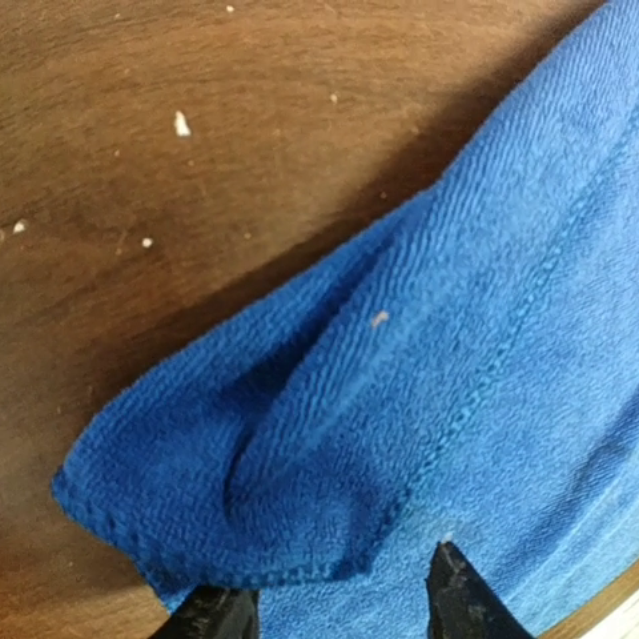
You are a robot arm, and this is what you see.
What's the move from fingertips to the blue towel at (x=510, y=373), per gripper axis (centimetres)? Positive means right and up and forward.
(+4.3, +3.3, +3.1)
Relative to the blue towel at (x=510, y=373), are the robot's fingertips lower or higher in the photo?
lower
